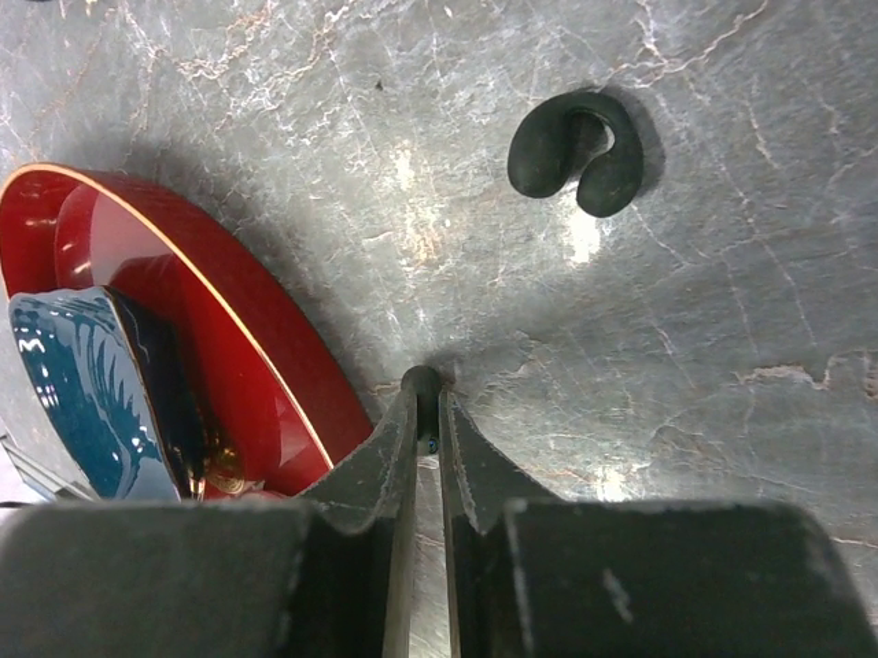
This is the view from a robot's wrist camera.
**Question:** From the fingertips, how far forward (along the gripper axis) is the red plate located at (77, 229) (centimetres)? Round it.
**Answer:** 14 cm

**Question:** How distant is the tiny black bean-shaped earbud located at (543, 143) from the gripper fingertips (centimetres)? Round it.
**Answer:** 8 cm

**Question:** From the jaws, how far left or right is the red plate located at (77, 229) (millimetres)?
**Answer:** Left by 186 mm

